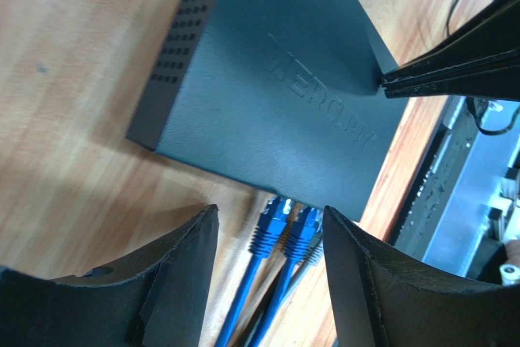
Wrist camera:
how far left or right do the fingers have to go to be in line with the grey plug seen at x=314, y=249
right: 29 millimeters
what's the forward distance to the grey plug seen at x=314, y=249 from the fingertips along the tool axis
14 millimeters
